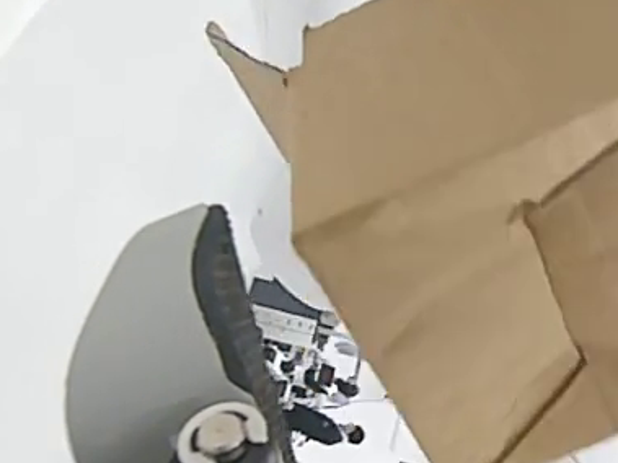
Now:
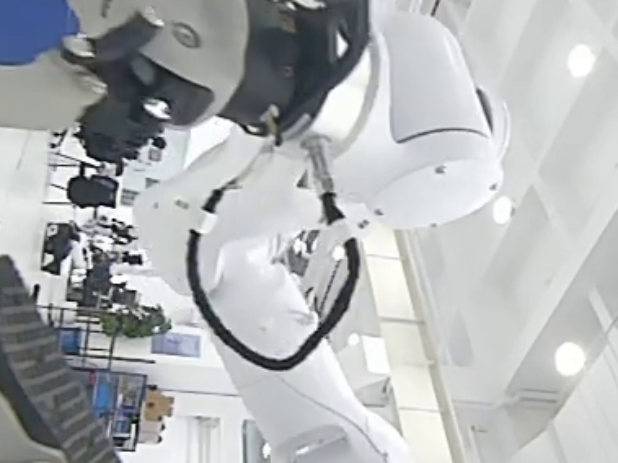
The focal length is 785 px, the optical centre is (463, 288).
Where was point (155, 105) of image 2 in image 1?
moved
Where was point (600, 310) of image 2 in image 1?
out of view
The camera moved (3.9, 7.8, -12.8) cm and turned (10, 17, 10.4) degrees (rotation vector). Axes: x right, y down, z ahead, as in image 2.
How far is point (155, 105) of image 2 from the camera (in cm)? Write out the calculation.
In image 1: it moved, so can't triangulate
Depth ≈ 30.1 cm
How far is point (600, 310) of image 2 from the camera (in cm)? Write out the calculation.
In image 1: out of view, so can't triangulate
Depth ≈ 632.8 cm
